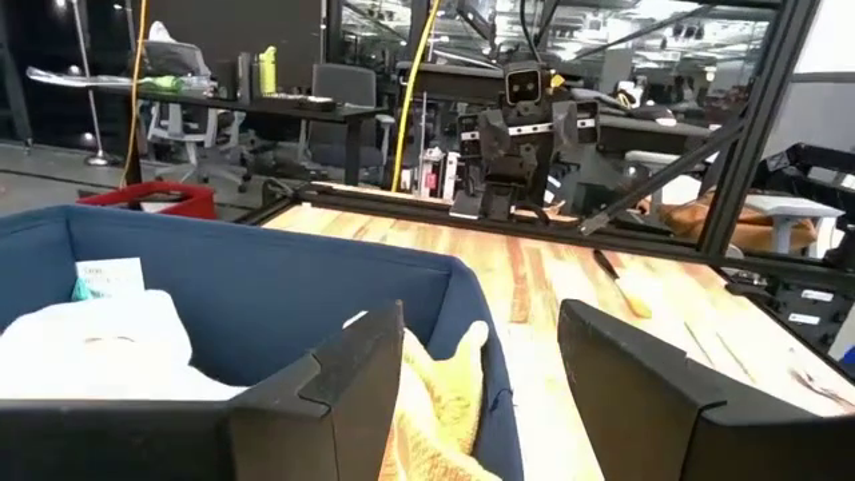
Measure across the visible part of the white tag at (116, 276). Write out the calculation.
Physical size ≈ 4.3 cm
Edge pixels: (81, 280), (142, 274)
Size in the image = √((142 - 81)² + (280 - 274)²) = 61 px
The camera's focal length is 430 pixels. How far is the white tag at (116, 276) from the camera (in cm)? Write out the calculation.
Distance from the camera = focal length · physical size / size in the image = 430 · 4.3 / 61 = 30.3 cm
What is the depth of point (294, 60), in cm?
284.8
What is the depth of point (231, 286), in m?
0.296
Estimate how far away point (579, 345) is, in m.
0.092
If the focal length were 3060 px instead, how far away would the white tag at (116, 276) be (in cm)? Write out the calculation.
Distance from the camera = focal length · physical size / size in the image = 3060 · 4.3 / 61 = 215.7 cm
